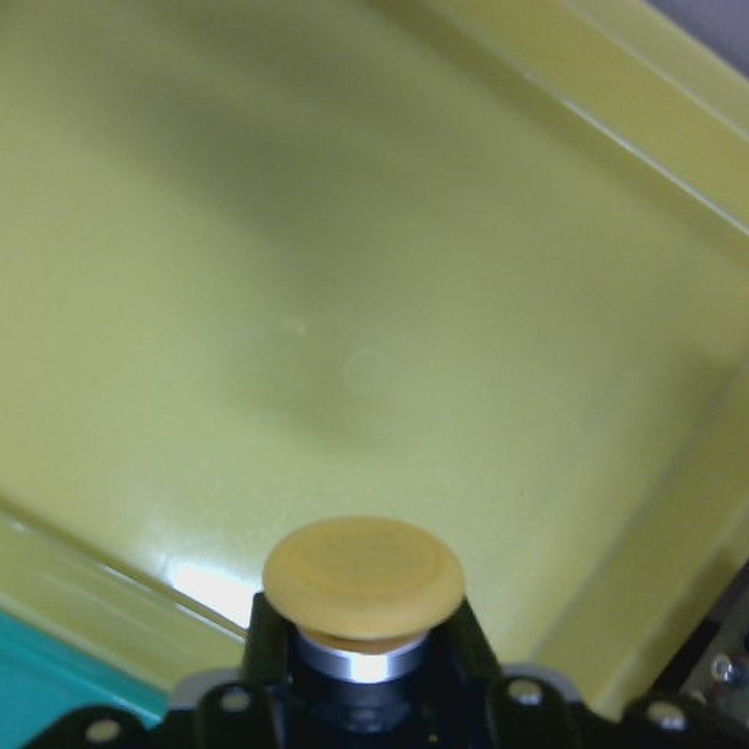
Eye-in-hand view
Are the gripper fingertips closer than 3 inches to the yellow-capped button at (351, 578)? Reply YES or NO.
YES
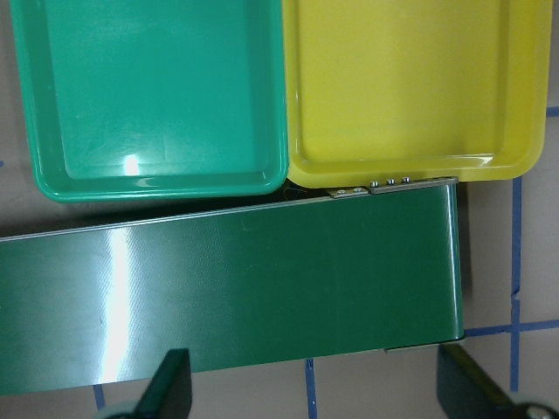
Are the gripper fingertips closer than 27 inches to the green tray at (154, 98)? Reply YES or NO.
YES
